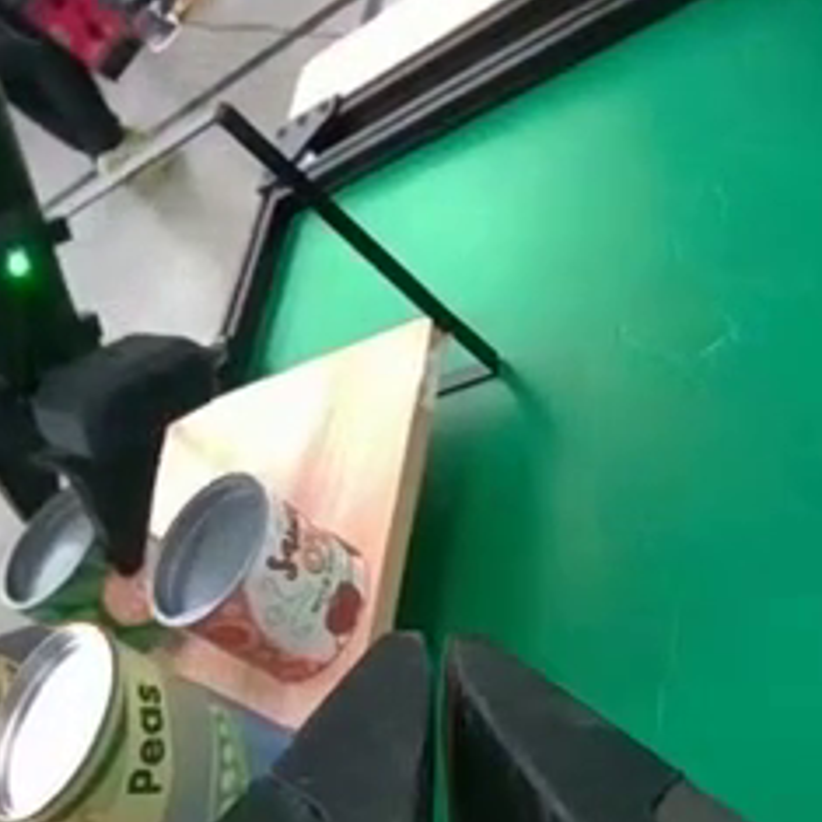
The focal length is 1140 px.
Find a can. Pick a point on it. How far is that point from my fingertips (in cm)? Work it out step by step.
Where the fingertips would meet: at (437, 681), depth ≈ 11.0 cm
Can: at (257, 575), depth ≈ 40.1 cm
Forward = object depth - fingertip depth = 40.1 - 11.0 = 29.1 cm
Right of the fingertips ≈ -3.7 cm
Down from the fingertips ≈ 1.3 cm
Distance = sqrt(forward^2 + right^2 + down^2) = sqrt(29.1^2 + (-3.7)^2 + 1.3^2) = 29.4 cm
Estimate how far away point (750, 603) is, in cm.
37.1
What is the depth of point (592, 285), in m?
0.504
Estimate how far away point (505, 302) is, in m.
0.544
